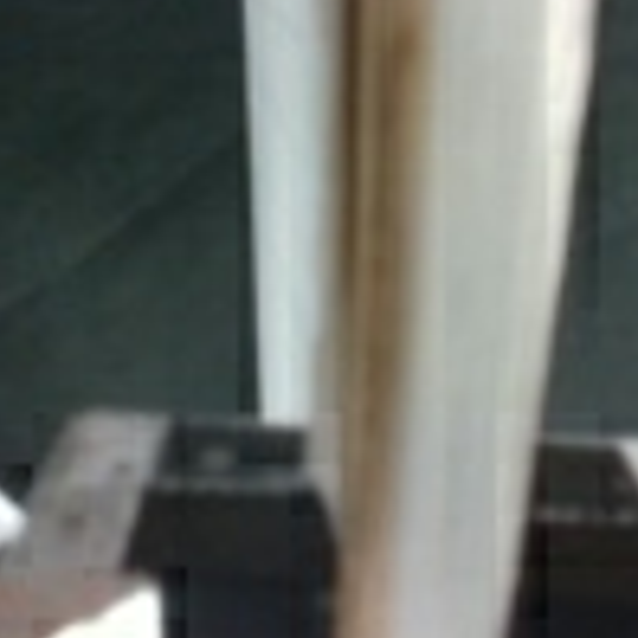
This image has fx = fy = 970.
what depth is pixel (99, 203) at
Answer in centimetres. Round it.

That's 68 cm.

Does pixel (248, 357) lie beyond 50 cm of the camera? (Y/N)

Y

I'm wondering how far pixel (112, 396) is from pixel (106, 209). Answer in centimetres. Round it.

They're about 15 cm apart.

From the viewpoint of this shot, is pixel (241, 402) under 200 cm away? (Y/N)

Y

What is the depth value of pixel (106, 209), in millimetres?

Approximately 677 mm.

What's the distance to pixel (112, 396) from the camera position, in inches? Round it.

The camera is 30 in from pixel (112, 396).

